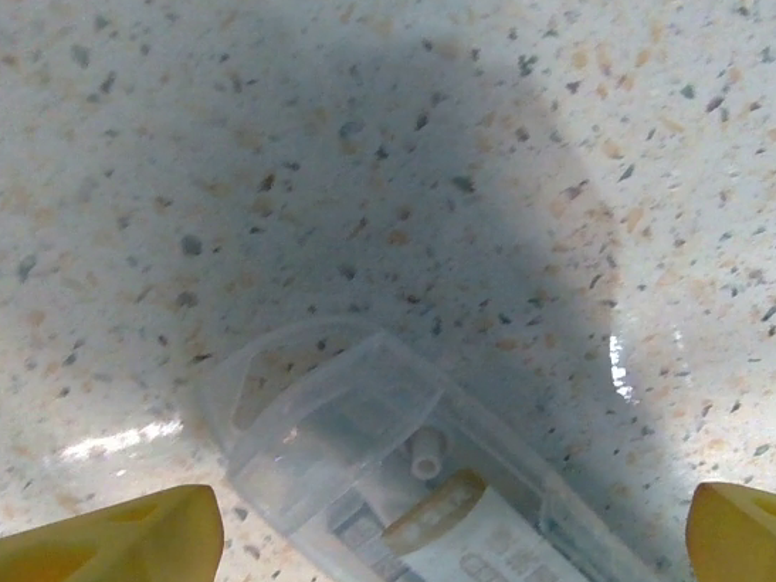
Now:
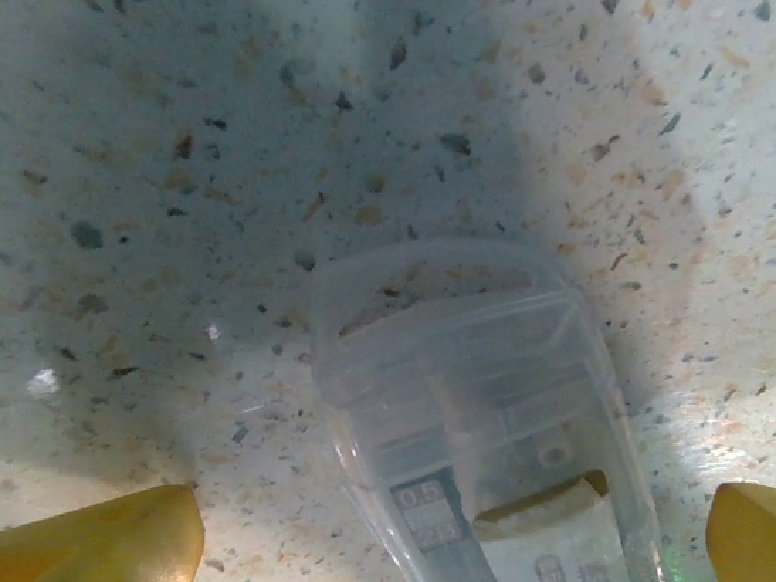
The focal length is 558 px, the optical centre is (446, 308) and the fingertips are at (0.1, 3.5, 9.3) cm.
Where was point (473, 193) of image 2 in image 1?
[477, 222]
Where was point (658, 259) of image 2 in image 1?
[629, 280]
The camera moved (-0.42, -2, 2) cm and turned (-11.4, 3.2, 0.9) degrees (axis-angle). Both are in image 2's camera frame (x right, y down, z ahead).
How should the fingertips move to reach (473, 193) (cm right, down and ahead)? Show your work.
Match in image 1: (477, 222)
Lens distortion: small
Corrected for the turn = (477, 222) rotated by (11.4, -3.2, -0.9) degrees = (444, 103)
Shift in y = 103 - 193 = -90 px
Pixels from centre = 103 - 308 = -205 px
Depth = (focal length * move down - pixels from centre * move ahead) / shift = (558 * (-2) - (-205) * 2) / (-90) = (-1116 - (-410)) / (-90) = -706 / (-90) = 7.8 cm
Right of the camera = (x - centre x) * depth / focal length = (473 - 446) * 7.8 / 558 = 0.4 cm
Down from the camera = (y - centre y) * depth / focal length = (193 - 308) * 7.8 / 558 = -1.6 cm
Offset = (right, down, depth) - fingertips = (0.4, -1.6, 7.8) - (0.1, 3.5, 9.3) = (0.3, -5.1, -1.5) cm
If I closed now, would that point be between the fingertips? no
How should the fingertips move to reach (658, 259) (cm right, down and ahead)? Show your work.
Match in image 1: (629, 280)
Lens distortion: small
Corrected for the turn = (629, 280) rotated by (11.4, -3.2, -0.9) degrees = (599, 165)
Shift in y = 165 - 259 = -94 px
Pixels from centre = 165 - 308 = -143 px
Depth = (focal length * move down - pixels from centre * move ahead) / shift = (558 * (-2) - (-143) * 2) / (-94) = (-1116 - (-286)) / (-94) = -830 / (-94) = 8.8 cm
Right of the camera = (x - centre x) * depth / focal length = (658 - 446) * 8.8 / 558 = 3.3 cm
Down from the camera = (y - centre y) * depth / focal length = (259 - 308) * 8.8 / 558 = -0.8 cm
Offset = (right, down, depth) - fingertips = (3.3, -0.8, 8.8) - (0.1, 3.5, 9.3) = (3.2, -4.3, -0.5) cm
If I closed now, would that point be between the fingertips? no
